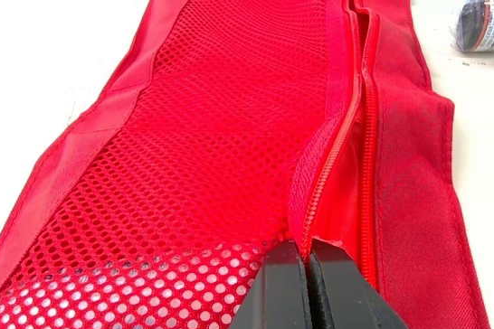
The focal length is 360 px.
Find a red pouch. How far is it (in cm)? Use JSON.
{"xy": [204, 163], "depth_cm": 13.4}
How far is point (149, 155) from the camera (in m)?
0.140
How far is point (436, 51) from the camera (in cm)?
21.1
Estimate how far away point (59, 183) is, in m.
0.143
